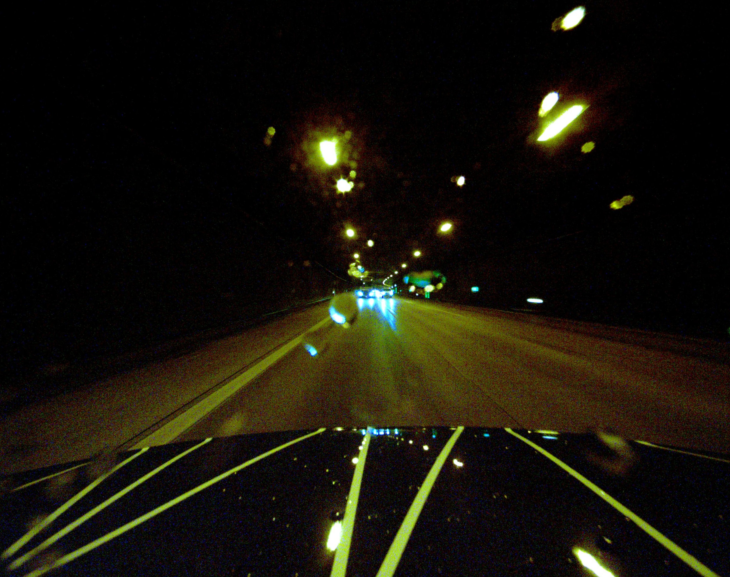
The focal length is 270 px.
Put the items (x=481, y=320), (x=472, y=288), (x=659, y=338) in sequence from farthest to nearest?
(x=472, y=288) → (x=481, y=320) → (x=659, y=338)

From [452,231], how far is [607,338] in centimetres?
1343

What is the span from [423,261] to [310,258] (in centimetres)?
1781

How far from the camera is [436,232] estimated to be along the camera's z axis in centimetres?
1992

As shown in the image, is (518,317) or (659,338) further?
(518,317)

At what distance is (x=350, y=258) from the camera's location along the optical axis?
34.9m

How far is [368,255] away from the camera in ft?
104

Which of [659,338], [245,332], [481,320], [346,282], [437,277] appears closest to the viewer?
[659,338]

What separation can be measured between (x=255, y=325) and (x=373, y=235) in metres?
12.0

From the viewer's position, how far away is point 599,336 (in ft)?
27.0

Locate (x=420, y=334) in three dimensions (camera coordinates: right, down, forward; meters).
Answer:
(2.00, 1.63, 9.47)

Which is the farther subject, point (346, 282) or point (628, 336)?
point (346, 282)

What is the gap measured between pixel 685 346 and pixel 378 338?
8089mm

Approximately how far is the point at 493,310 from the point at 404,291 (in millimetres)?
59840

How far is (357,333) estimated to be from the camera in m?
10.1

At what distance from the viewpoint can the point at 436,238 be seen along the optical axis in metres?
22.4

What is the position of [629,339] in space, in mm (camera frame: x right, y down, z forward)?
(7773, 1492, 7672)

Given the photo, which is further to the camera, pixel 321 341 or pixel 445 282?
pixel 445 282

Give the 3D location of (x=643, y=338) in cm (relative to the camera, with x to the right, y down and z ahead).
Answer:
(831, 147, 780)

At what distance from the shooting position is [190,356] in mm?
7284

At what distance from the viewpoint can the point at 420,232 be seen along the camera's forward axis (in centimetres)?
2048

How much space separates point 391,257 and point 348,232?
13.9m

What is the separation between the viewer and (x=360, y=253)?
101 feet
